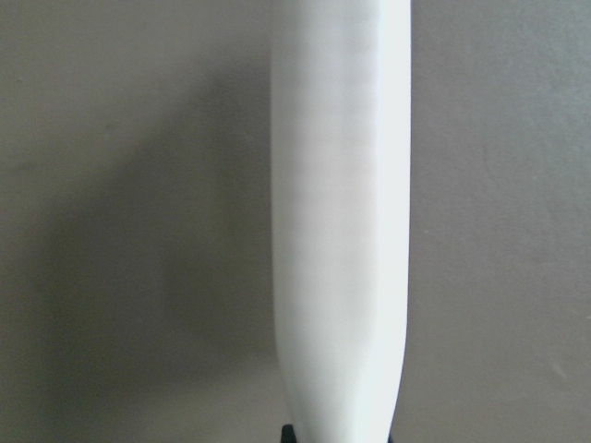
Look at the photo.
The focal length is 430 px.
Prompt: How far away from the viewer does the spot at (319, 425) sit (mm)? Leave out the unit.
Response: 109

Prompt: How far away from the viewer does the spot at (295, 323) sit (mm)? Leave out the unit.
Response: 112

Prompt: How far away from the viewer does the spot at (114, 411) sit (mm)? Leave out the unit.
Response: 208

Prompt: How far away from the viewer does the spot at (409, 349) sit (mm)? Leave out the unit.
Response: 194

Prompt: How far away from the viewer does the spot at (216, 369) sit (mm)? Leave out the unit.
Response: 203

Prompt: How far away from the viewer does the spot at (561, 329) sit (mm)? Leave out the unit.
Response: 188

